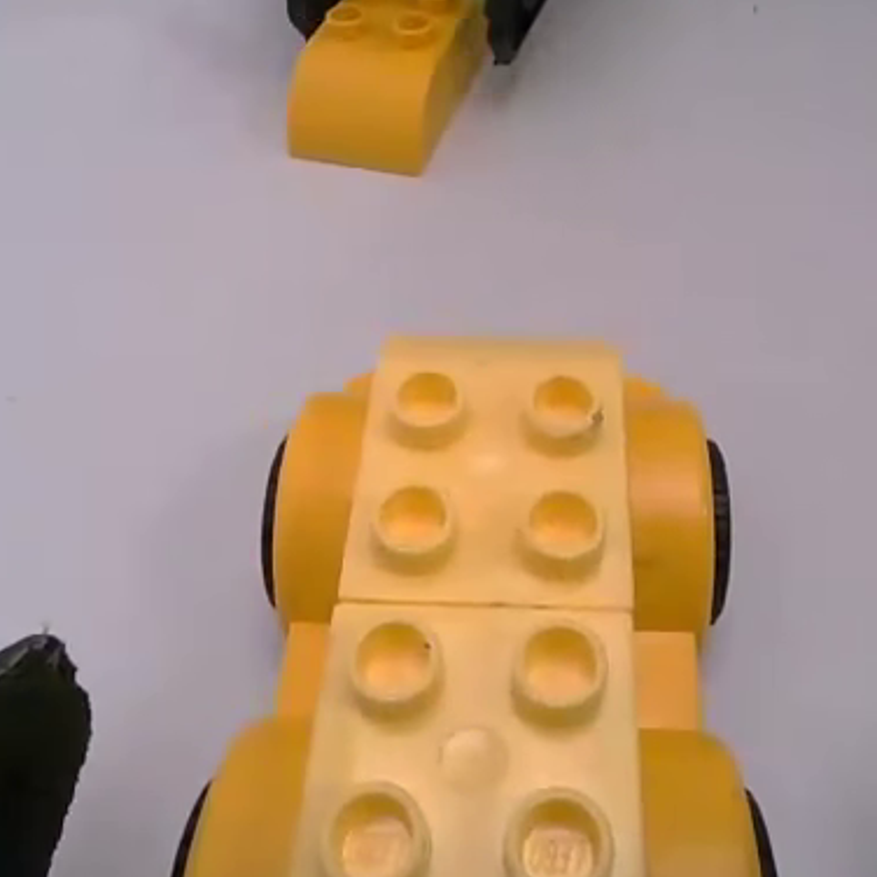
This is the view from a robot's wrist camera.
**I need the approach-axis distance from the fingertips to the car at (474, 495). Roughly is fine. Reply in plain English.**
It's 17 mm.

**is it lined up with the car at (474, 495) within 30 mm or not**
Yes.

